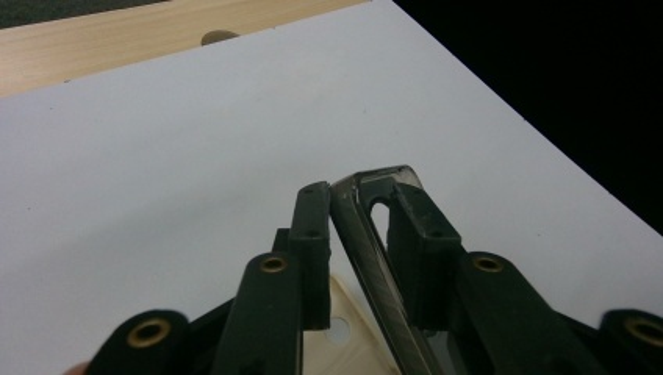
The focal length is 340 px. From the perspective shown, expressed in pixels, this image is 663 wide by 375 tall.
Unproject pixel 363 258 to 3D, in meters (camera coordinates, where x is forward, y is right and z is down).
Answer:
(0.095, 0.009, 0.020)

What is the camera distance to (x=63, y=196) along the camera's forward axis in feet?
0.719

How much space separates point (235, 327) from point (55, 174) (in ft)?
0.793

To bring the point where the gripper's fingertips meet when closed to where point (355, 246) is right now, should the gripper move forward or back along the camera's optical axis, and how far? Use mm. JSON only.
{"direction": "back", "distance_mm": 17}

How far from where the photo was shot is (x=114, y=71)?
28.0cm

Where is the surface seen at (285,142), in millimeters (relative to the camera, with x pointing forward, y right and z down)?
(294, -39, -39)

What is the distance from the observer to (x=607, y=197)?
0.380 meters

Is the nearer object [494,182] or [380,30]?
[494,182]

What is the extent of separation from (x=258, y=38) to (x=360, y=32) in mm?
127

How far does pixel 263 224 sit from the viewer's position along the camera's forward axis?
251mm

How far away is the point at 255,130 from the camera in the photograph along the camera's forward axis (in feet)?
0.958

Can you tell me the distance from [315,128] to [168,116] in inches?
4.86

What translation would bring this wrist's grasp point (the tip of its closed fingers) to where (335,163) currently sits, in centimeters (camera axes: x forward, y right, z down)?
(18.5, -0.6, -2.9)

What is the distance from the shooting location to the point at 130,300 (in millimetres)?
201

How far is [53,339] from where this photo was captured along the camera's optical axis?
181mm

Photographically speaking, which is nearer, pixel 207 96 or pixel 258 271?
pixel 258 271

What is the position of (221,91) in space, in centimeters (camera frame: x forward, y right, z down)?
(30.3, -9.8, -8.6)

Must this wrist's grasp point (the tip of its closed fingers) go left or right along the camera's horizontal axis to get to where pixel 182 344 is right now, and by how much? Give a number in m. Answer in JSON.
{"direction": "left", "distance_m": 0.034}

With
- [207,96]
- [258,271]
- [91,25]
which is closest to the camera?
[258,271]

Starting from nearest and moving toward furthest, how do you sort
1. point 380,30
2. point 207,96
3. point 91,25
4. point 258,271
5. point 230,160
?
point 258,271 < point 230,160 < point 207,96 < point 91,25 < point 380,30

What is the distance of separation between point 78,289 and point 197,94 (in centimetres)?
17.4

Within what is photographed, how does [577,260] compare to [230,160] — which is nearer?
[230,160]

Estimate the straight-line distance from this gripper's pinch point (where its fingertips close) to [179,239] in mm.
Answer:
162

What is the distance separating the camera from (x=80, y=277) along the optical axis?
0.199 metres

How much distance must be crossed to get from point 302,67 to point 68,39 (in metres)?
0.215

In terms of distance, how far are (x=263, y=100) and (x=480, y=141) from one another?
23.4 centimetres

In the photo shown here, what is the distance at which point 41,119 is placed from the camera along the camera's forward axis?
0.241 m
